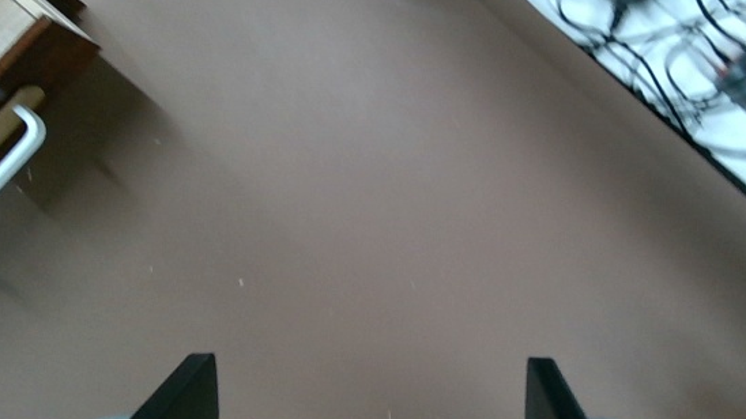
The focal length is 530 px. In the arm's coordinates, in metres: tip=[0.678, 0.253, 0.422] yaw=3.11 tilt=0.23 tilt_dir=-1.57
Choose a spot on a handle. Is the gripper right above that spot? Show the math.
Handle: at (31, 142)
Going straight down, the gripper lands at: (402, 277)
Offset right in the image ≈ -0.321 m
Offset up in the image ≈ 0.129 m
Image right, in the arm's axes = (cos(yaw), sin(yaw)) = (cos(3.11), sin(3.11)) = (-1.000, 0.032)
Image up, in the arm's axes = (-sin(yaw), cos(yaw)) = (-0.032, -1.000)
Move = offset right × image right + offset up × image up = -0.321 × (-1.000, 0.032) + 0.129 × (-0.032, -1.000) = (0.317, -0.139) m
Target = tip + move = (0.678, 0.253) + (0.317, -0.139) = (0.995, 0.114) m
Distance to move = √(0.317² + (-0.139)²) = 0.346 m
Lined up (within 0.02 m)? 0.346 ≥ 0.02, so no
